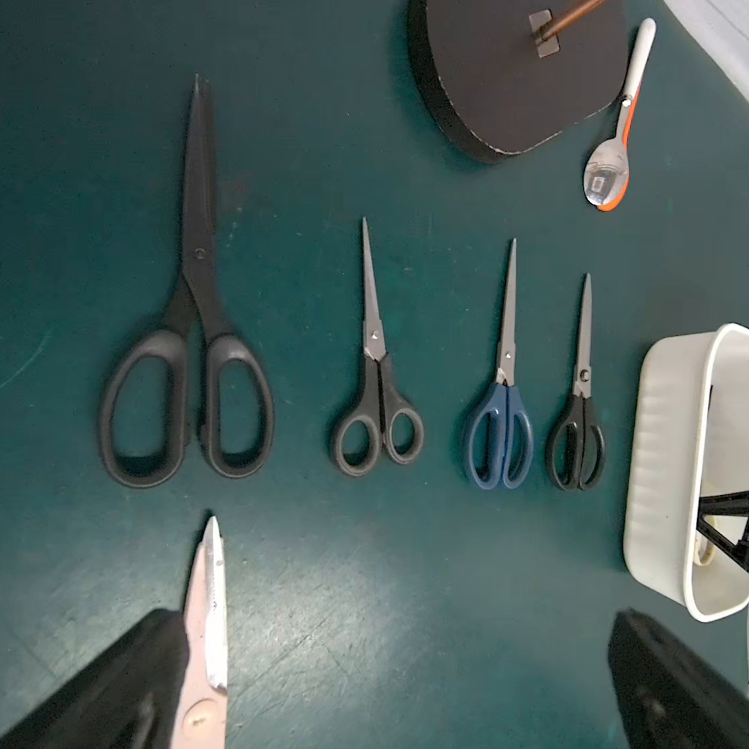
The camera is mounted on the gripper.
Tell me how to nudge the arm so it's aiming right at the black scissors at [196, 300].
Answer: 3.7 inches left and 1.1 inches up
What side-to-side motion aligns the claw with the white storage box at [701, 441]?
Answer: 9.7 inches right
Give me the range from the camera to the blue-handled scissors at [506, 466].
Answer: approx. 12.4 inches
so is the blue-handled scissors at [506, 466] left of the tool tip or what
Answer: no
